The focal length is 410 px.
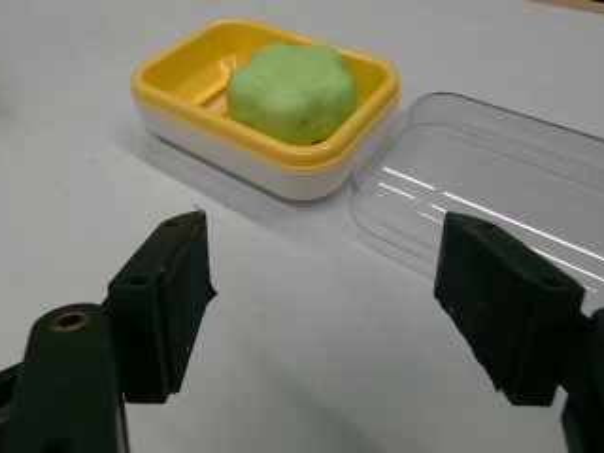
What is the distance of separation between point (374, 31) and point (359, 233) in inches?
7.86

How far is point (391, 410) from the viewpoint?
14.4cm

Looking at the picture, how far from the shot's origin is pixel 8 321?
0.543 feet

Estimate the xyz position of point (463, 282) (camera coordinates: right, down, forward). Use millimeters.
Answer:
(37, 13, 95)

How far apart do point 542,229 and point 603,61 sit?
0.174 m

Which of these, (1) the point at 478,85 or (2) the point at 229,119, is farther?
(1) the point at 478,85

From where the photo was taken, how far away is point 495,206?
0.201m

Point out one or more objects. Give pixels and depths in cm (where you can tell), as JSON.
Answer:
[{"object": "yellow soap dish", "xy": [170, 89]}, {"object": "clear lid", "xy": [531, 202]}, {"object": "green soap", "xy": [293, 89], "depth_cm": 18.9}]

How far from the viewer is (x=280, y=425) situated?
0.463ft

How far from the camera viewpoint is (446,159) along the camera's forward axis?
0.730ft

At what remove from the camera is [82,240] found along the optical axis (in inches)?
7.57

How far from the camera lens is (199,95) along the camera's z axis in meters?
0.251

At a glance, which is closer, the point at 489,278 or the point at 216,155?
the point at 489,278

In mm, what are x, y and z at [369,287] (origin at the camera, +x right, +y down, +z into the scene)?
(28, 26, 175)

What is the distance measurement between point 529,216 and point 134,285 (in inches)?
7.42

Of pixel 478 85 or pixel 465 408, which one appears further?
pixel 478 85

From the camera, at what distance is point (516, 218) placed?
197mm
